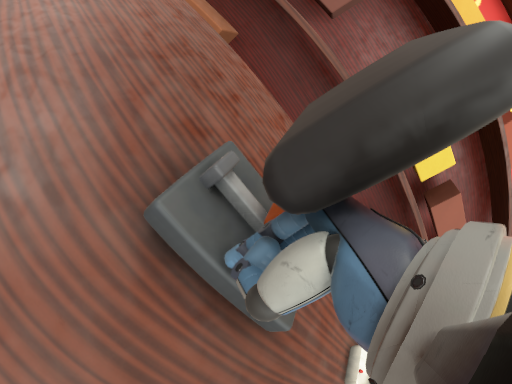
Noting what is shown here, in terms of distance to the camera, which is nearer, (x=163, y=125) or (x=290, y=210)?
(x=290, y=210)

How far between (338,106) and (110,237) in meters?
0.166

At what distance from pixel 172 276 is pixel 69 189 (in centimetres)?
10.8

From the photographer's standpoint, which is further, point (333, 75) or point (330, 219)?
point (333, 75)

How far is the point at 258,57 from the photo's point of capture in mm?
1139

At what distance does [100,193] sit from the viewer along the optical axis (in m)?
0.144

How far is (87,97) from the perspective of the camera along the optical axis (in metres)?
0.158

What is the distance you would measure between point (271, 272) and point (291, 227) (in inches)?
1.82

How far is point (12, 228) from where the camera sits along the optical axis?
8.0 cm

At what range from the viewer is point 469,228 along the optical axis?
1.45 inches

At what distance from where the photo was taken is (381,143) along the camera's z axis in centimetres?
6.0

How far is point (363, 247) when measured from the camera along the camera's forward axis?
63 millimetres

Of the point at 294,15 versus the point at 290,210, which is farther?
the point at 294,15

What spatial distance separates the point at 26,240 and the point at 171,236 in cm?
10.9

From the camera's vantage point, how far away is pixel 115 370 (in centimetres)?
9.3

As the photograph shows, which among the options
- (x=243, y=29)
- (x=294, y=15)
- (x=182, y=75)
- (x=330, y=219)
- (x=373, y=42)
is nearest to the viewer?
(x=330, y=219)

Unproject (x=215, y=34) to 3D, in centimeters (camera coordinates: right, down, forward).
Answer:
(-10.0, -39.0, 44.6)

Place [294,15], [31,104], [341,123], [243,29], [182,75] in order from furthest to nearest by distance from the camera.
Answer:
[243,29], [294,15], [182,75], [31,104], [341,123]

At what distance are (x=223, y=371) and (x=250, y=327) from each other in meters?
0.055

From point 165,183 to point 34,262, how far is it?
135 mm

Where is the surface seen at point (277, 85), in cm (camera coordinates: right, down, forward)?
(12.7, -62.8, 119.8)

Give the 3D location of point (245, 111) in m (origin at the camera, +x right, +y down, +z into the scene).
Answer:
(-0.019, -0.142, 0.372)

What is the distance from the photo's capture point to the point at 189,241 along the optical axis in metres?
0.142
